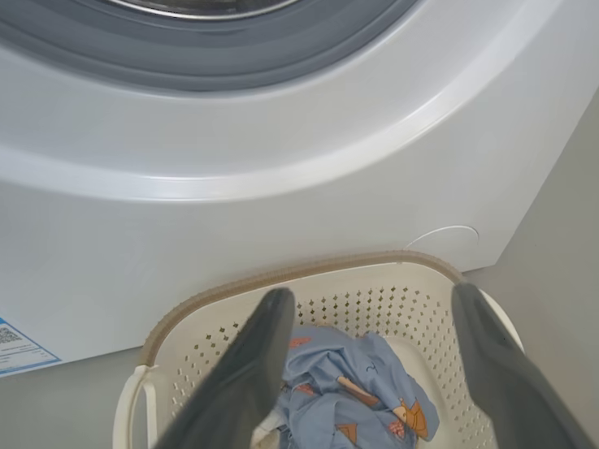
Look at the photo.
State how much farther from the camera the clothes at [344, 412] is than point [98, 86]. 2.4 in
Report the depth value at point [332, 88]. 10.4 in
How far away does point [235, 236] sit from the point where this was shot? 13.2 in
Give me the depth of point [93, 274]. 13.2 in
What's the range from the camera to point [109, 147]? 10.6 in
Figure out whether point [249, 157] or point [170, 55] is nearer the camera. point [170, 55]
